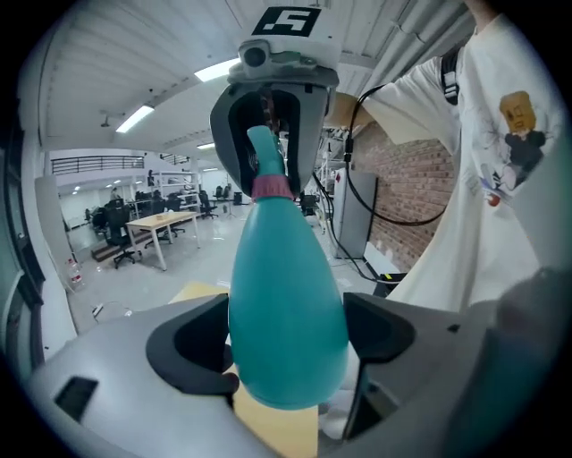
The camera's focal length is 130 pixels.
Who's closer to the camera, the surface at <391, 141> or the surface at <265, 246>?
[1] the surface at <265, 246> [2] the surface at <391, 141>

[1] the surface at <265, 246>

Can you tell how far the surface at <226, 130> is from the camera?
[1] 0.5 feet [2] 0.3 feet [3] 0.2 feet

[2] 0.3 feet

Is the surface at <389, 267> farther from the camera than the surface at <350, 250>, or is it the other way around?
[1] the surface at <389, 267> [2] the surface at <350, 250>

[2] the surface at <350, 250>

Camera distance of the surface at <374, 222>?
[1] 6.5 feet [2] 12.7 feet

[1] 6.5 feet

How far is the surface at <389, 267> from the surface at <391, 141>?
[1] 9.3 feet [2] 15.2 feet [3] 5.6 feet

[3] 5.6 feet

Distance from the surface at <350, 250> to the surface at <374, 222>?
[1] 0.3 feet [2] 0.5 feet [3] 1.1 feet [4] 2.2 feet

[4] 2.2 feet

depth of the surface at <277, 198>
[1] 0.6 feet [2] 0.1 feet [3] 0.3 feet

[3] 0.3 feet

